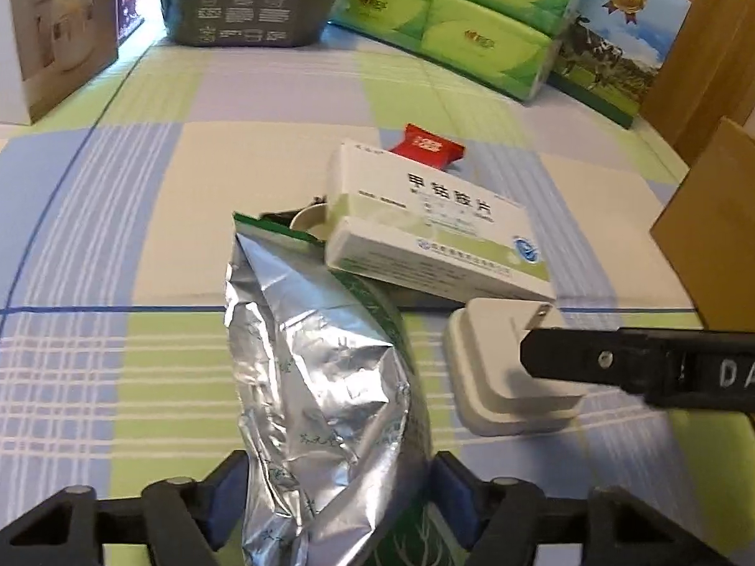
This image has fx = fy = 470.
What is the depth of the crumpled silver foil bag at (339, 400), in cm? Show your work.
Real span ≈ 5.5 cm
Edges: (240, 408), (416, 394)
Span in the image = √((416 - 240)² + (408 - 394)²) = 177 px
Depth = focal length · real span / span in the image = 470 · 5.5 / 177 = 14.6 cm
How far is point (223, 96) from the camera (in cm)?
32.2
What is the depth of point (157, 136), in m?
0.281
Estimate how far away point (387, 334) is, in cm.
16.0
